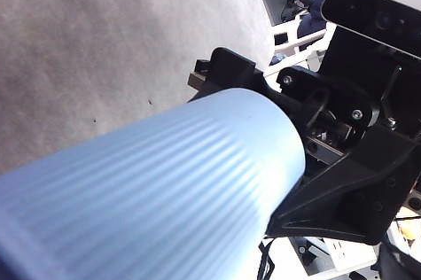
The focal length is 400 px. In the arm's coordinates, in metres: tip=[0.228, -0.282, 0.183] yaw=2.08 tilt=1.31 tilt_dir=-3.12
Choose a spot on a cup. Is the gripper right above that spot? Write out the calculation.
Cup: pixel (141, 223)
Spot straight below the gripper: (253, 258)
Error right in the image ≈ -0.046 m
Error up in the image ≈ -0.010 m (measured in the arm's xy plane; from this camera angle, the point appears above the landing spot)
Image right, in the arm's axes = (cos(yaw), sin(yaw)) = (cos(2.08), sin(2.08)) = (-0.487, 0.873)
Image up, in the arm's axes = (-sin(yaw), cos(yaw)) = (-0.873, -0.487)
Move = error right × image right + error up × image up = -0.046 × (-0.487, 0.873) + (-0.010) × (-0.873, -0.487) = (0.031, -0.035) m
Goal = tip + move = (0.228, -0.282) + (0.031, -0.035) = (0.259, -0.317) m
Distance to move = √(0.031² + (-0.035)²) = 0.047 m
Lined up (within 0.02 m)? 0.047 ≥ 0.02, so no
